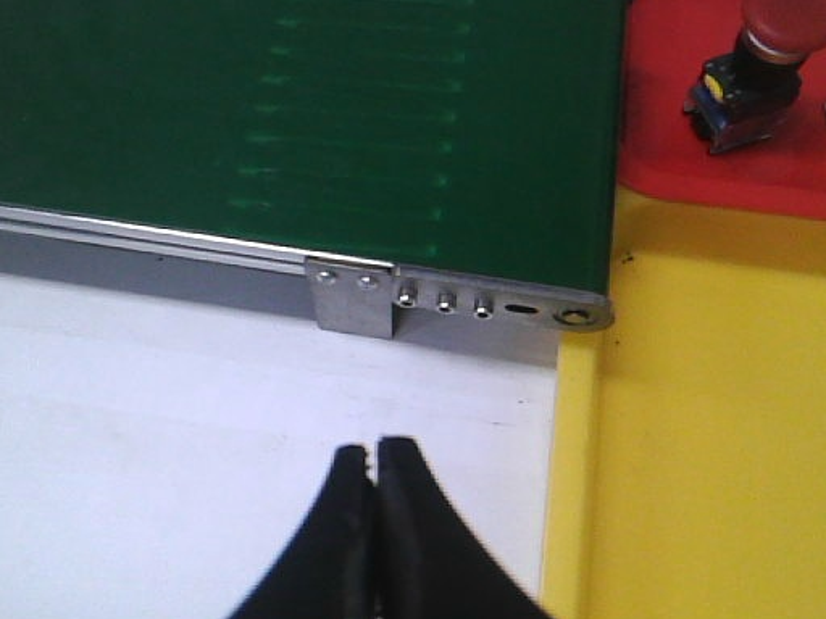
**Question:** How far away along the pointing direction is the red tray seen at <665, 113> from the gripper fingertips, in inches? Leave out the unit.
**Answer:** 11.6

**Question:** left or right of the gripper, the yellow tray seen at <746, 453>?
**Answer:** right

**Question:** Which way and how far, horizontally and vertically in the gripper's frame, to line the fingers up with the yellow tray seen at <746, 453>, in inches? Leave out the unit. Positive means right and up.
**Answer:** [5.8, -4.1]

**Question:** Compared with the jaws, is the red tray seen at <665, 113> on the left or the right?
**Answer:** right

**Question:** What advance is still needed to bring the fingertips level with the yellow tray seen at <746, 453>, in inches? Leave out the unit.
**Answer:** 7.1

